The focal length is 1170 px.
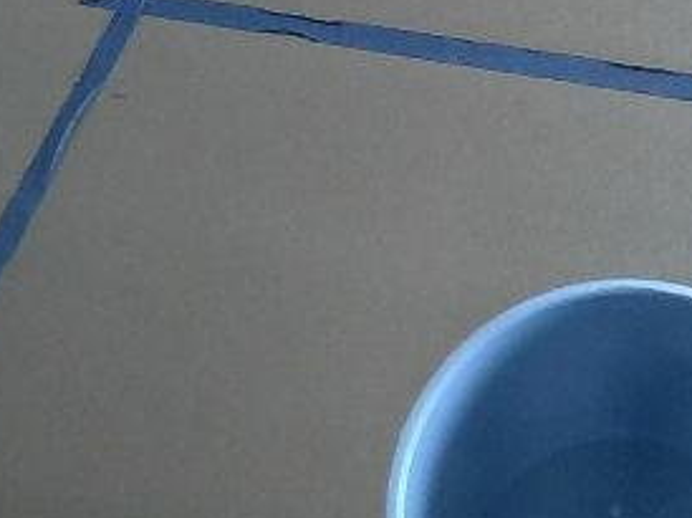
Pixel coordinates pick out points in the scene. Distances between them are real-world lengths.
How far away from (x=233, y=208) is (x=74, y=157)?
55 mm

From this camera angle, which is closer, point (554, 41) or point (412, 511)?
point (412, 511)

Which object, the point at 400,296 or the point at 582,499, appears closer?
the point at 582,499

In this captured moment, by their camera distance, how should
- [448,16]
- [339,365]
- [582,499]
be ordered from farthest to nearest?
[448,16]
[339,365]
[582,499]

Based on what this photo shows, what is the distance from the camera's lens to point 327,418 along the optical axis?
30.9cm

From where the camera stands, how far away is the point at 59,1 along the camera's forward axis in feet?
1.311

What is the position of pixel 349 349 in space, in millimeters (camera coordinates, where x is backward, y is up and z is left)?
(-317, -24, -1)

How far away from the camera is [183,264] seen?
34.0cm

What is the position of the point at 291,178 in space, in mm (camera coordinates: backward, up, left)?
(-348, 24, 16)

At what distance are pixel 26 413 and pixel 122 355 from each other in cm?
2.8

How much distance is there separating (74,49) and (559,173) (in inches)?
6.46

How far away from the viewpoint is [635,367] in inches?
8.57

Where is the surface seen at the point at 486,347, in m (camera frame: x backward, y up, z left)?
(-0.199, -0.015, -0.024)

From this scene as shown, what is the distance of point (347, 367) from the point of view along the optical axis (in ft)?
1.034

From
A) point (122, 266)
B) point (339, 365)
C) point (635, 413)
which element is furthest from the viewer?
point (122, 266)

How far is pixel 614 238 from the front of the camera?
319mm

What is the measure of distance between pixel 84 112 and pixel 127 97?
0.045ft

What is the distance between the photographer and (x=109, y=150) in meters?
0.365

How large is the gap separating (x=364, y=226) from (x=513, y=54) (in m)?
0.074

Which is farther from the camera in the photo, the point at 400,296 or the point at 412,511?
the point at 400,296

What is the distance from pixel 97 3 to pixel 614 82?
0.569 ft

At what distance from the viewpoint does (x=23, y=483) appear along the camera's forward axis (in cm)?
31.6

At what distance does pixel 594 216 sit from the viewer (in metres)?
0.323
